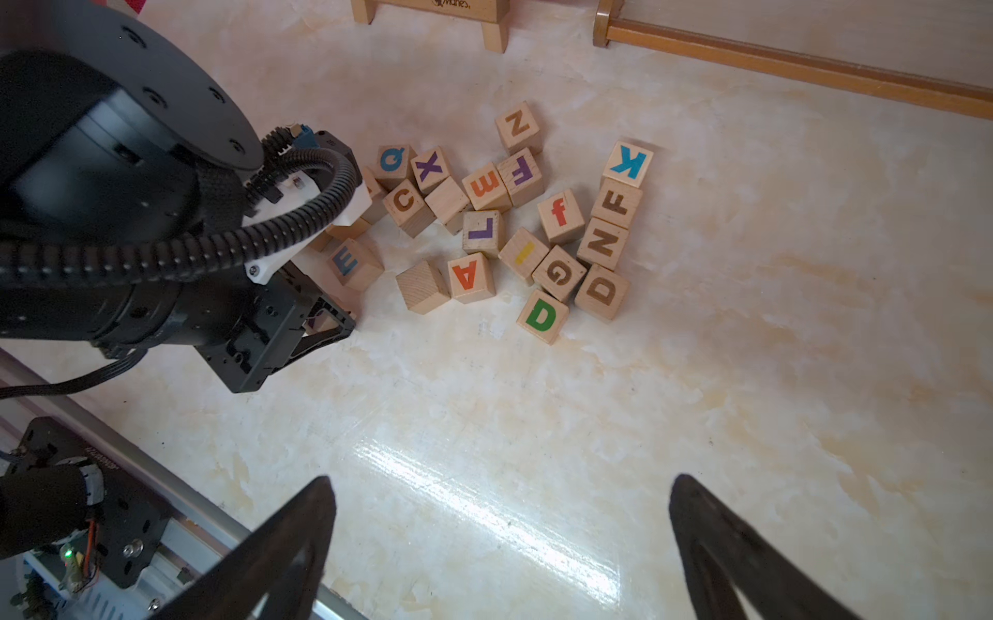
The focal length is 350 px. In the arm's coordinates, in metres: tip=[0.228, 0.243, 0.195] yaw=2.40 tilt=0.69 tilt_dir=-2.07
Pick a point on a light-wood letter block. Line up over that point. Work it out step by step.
Light-wood letter block: at (522, 254)
Where the gripper would land: (544, 424)
Gap right in the picture ≈ -0.011 m
Gap up in the picture ≈ 0.119 m
Picture right, in the arm's axes = (cos(yaw), sin(yaw)) = (cos(2.40), sin(2.40)) = (-0.737, 0.675)
Picture up, in the arm's axes = (-sin(yaw), cos(yaw)) = (-0.675, -0.737)
Move = gap right × picture right + gap up × picture up = -0.011 × (-0.737, 0.675) + 0.119 × (-0.675, -0.737) = (-0.072, -0.095) m
Goal = tip + move = (0.228, 0.243) + (-0.072, -0.095) = (0.156, 0.148) m
Distance to move = √((-0.072)² + (-0.095)²) = 0.119 m
Lined up before the move (within 0.02 m)? 0.119 ≥ 0.02, so no
